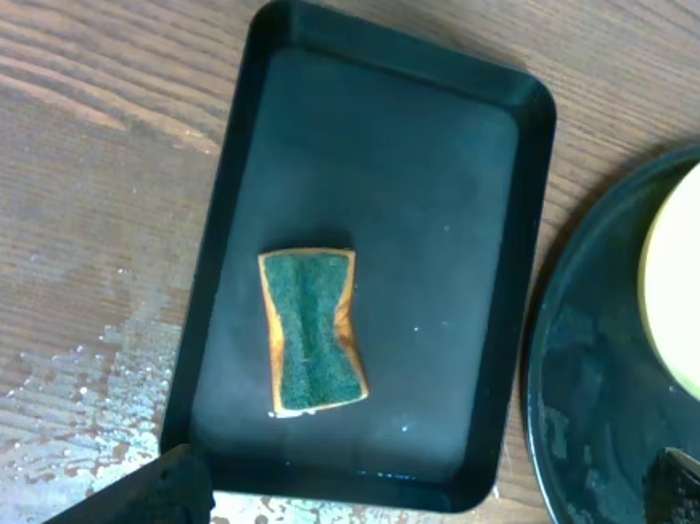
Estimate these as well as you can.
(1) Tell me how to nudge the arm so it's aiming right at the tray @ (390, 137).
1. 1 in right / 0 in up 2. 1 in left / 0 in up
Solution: 2.
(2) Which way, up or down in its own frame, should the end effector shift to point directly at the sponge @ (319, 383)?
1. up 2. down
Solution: 2.
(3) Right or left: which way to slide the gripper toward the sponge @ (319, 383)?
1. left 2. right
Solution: 1.
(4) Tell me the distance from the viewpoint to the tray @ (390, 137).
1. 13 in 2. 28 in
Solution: 1.
